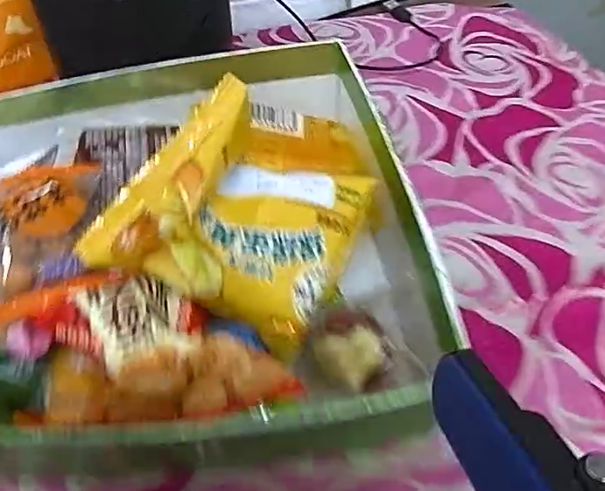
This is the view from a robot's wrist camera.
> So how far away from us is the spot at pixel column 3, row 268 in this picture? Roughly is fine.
8 inches
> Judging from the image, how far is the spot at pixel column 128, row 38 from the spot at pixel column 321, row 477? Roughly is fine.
11 inches
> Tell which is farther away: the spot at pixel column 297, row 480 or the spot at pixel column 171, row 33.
The spot at pixel column 171, row 33
